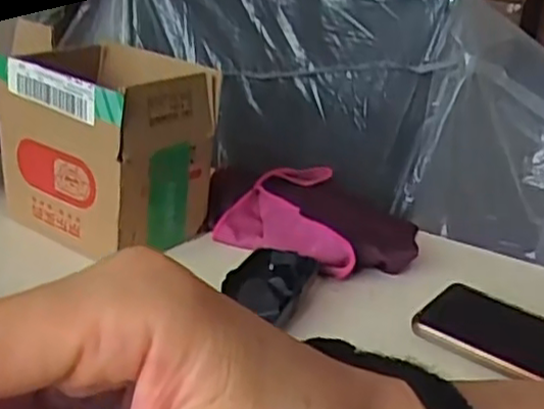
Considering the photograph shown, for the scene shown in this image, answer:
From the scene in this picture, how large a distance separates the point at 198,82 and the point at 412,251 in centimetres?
22.0

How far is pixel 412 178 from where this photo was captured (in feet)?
2.550

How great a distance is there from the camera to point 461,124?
778 millimetres

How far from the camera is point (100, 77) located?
715 millimetres

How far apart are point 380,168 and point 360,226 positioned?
263 millimetres

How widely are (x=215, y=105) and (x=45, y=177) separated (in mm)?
155

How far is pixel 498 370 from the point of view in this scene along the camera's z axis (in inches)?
19.19

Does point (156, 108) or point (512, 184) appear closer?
point (156, 108)

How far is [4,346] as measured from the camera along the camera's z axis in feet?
0.467

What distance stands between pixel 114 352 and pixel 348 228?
47.6 centimetres

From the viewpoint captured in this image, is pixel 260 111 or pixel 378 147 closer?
pixel 378 147

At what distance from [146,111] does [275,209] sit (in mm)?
155

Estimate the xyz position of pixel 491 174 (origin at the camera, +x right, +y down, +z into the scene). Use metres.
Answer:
(0.254, -0.035, 0.859)

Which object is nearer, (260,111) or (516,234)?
(516,234)

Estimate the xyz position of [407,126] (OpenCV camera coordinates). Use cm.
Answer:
(14.8, -8.5, 80.6)

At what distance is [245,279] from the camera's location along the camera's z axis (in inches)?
20.29

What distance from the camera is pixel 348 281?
0.577 m

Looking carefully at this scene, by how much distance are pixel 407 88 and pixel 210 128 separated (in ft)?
0.832

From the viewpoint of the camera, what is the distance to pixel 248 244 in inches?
24.88

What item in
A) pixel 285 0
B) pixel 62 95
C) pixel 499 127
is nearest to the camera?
pixel 62 95

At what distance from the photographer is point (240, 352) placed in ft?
0.538

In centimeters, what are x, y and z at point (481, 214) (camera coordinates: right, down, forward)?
(24.7, 1.1, 87.6)

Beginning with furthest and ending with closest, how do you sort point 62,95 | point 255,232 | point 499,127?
point 499,127 → point 255,232 → point 62,95
